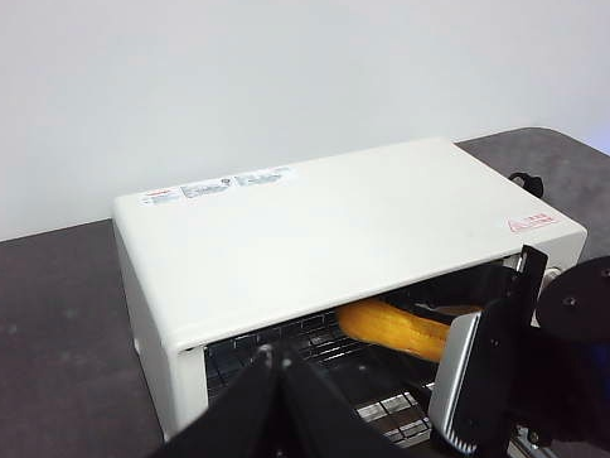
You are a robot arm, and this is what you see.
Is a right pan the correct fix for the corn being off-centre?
yes
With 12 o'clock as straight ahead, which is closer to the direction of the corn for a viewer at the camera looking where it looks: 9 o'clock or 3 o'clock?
3 o'clock
